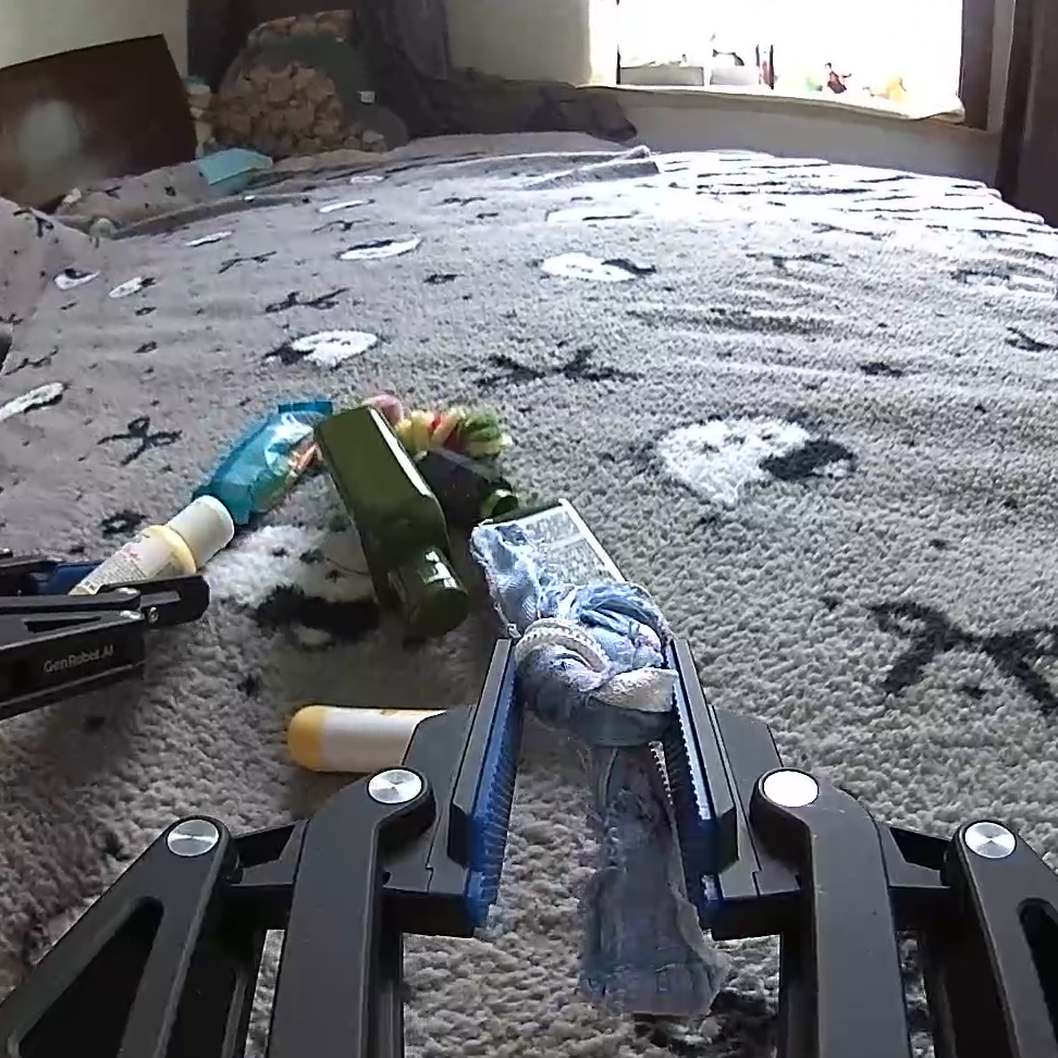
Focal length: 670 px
[INFO] distance from camera to the grey fluffy blanket at (969,517): 27.2 cm
[INFO] the green tube at (395,513) breadth: 3.1 cm
[INFO] closest to lens, the round lid at (207,527) or the knotted blue-white rag at (588,650): the knotted blue-white rag
[INFO] depth reading for the green tube at (395,513): 22.8 cm
